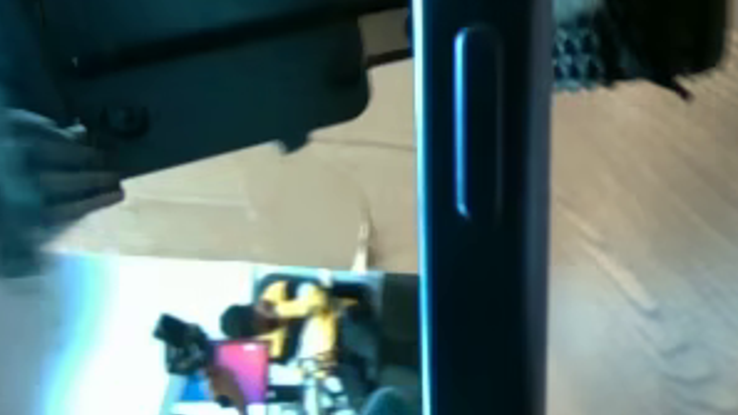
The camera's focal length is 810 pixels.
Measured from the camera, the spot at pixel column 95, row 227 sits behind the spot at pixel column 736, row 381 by 56.2 cm.
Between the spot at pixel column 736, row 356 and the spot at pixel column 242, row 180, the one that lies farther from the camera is the spot at pixel column 242, row 180.
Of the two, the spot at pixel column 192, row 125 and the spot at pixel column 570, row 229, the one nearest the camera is the spot at pixel column 192, row 125.
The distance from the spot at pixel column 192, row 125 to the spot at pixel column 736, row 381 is 30.6 cm.
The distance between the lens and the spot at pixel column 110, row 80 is 14.7 cm.
